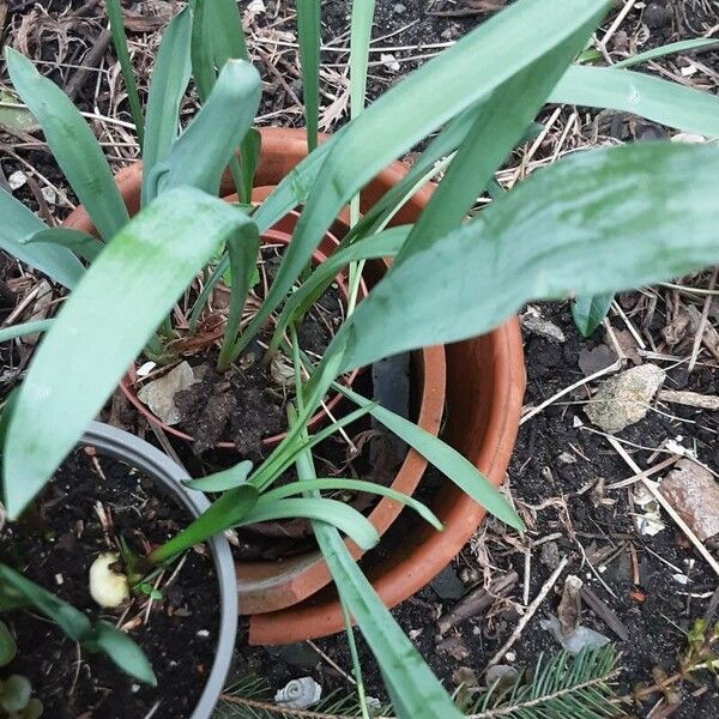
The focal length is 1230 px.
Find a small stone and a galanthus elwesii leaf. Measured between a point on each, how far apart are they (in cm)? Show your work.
Small stone: at (624, 398), depth ≈ 69.4 cm
Galanthus elwesii leaf: at (493, 140), depth ≈ 43.8 cm
Gap in the image plane ≈ 14.3 cm
Depth gap = 69.4 − 43.8 = 25.6 cm
Total distance = √(gap in the image plane² + depth gap²) = √(14.3² + 25.6²) = 29.3 cm
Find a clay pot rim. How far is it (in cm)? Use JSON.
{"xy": [449, 499], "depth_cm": 60.0}
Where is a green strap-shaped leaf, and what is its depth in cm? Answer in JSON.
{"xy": [381, 627], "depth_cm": 46.3}
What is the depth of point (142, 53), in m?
0.73
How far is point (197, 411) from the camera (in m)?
0.58
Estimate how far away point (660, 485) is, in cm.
69.1
